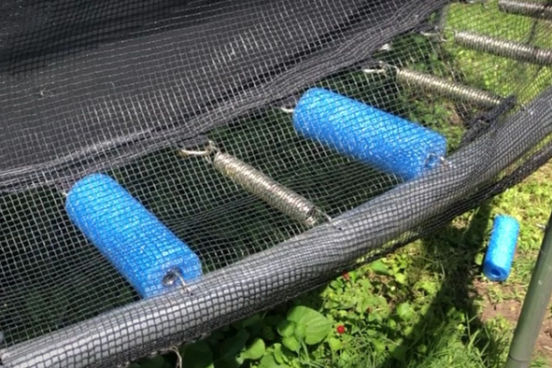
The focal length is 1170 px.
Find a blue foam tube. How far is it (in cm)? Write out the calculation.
Position in the image: (368, 134)
Opposite edges: (295, 106), (439, 161)
Size in the image = sqrt((439 - 295)^2 + (161 - 106)^2) = 154 px
Real size: about 14.5 cm
Depth = focal length * real size / size in the image = 1170 * 14.5 / 154 = 110.2 cm
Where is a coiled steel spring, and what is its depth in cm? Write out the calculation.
Position in the image: (262, 187)
Opposite edges: (182, 149), (324, 220)
Size in the image = sqrt((324 - 182)^2 + (220 - 149)^2) = 159 px
Real size: about 14.4 cm
Depth = focal length * real size / size in the image = 1170 * 14.4 / 159 = 106.0 cm
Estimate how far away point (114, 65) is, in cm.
121.4
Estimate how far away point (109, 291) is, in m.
1.004
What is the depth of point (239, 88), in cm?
124.5
